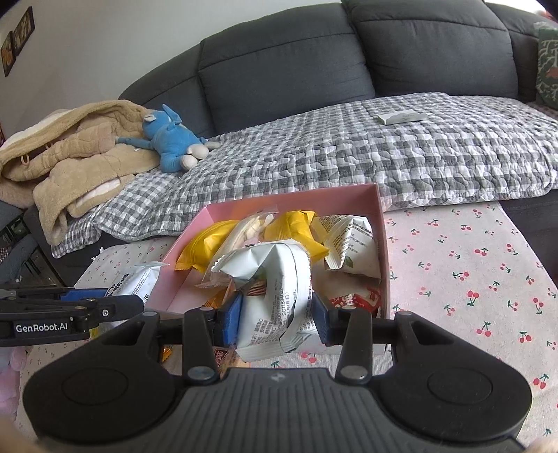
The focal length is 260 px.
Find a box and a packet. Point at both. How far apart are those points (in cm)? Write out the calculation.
Box: at (175, 293), depth ≈ 30.8 cm
Packet: at (347, 238), depth ≈ 22.6 cm
Difference in the image plane ≈ 20.5 cm
Depth difference = 30.8 − 22.6 = 8.2 cm
Straight-line distance = √(difference in the image plane² + depth difference²) = √(20.5² + 8.2²) = 22.1 cm
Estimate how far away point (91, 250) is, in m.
0.596
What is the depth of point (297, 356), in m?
0.202
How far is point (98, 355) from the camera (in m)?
0.054
